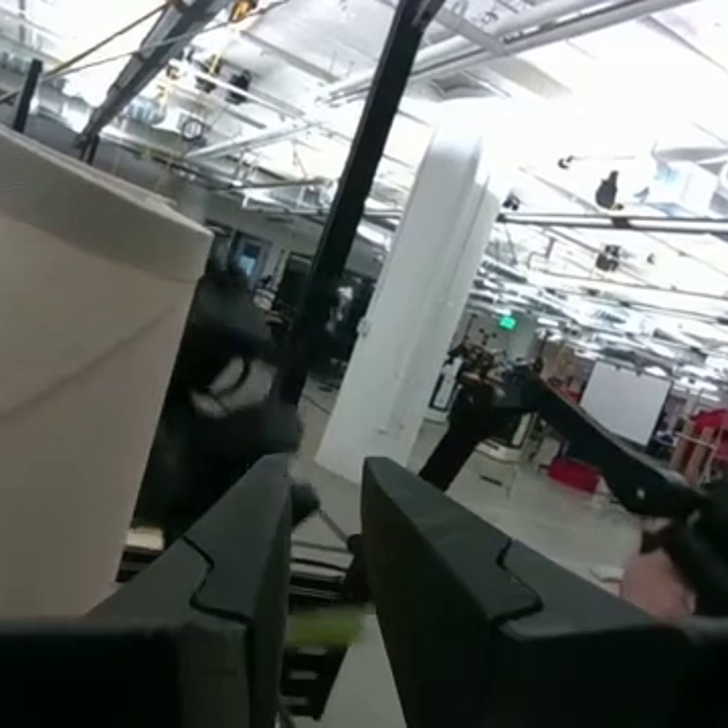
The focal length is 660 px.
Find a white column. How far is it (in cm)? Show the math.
Location: (462, 178)
Opposite edges: (381, 277), (463, 307)
Span in pixels = sqrt((463 - 381)^2 + (307 - 277)^2) = 87 px
True span: about 48.9 cm
Distance = focal length * true span / span in pixels = 660 * 48.9 / 87 = 371.0 cm
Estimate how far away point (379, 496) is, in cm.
9.0
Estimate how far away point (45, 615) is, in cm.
20.2
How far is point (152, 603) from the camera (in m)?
0.060
